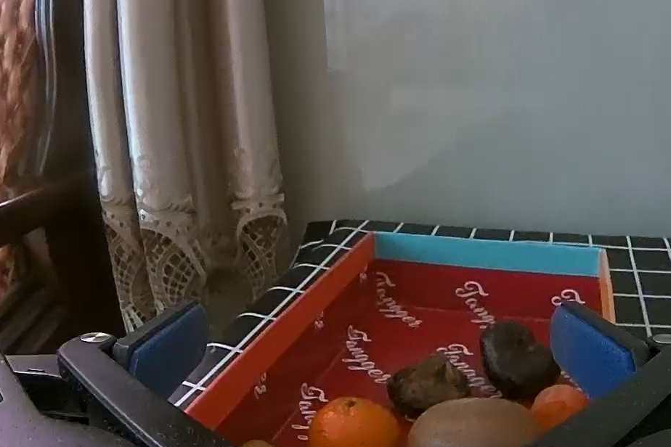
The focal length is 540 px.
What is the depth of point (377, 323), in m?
0.368
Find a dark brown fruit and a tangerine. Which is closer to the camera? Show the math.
Dark brown fruit: pixel (427, 383), depth ~ 26.1 cm
Tangerine: pixel (351, 425), depth ~ 21.5 cm
Comparison: 21.5 < 26.1
Answer: tangerine
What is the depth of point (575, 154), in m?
0.529
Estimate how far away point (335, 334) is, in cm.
32.9
